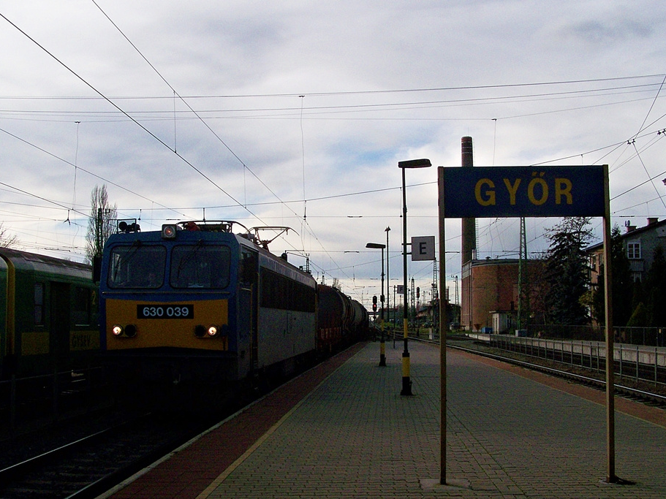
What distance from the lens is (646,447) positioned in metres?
9.47

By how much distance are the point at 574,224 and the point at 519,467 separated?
58644 mm

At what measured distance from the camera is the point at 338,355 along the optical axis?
3481 centimetres

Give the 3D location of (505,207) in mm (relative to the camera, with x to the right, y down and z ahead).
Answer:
(1765, -434, 7469)

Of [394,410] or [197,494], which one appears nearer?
[197,494]

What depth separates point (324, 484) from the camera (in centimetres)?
734

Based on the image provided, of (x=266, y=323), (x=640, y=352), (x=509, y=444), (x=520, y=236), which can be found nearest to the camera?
(x=509, y=444)

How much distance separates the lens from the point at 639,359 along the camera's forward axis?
63.5 ft

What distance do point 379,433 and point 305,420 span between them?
1.77 m

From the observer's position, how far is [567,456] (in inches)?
348

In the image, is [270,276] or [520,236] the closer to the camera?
[270,276]

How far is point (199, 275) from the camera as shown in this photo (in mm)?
12318

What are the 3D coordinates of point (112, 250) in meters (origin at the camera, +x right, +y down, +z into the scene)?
(-3.83, 0.01, 12.62)

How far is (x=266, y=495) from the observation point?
6.91 m

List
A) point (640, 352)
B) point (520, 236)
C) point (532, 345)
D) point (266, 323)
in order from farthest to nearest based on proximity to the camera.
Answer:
1. point (520, 236)
2. point (532, 345)
3. point (640, 352)
4. point (266, 323)

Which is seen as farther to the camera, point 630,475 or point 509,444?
point 509,444

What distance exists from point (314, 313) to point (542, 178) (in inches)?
686

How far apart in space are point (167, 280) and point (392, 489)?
21.3 feet

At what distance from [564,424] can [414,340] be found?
4740 cm

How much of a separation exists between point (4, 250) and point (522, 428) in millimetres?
9502

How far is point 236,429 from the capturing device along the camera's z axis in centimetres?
1112

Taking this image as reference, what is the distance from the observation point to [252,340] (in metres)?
13.3

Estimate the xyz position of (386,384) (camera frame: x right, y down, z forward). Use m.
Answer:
(1.36, 3.45, 18.60)
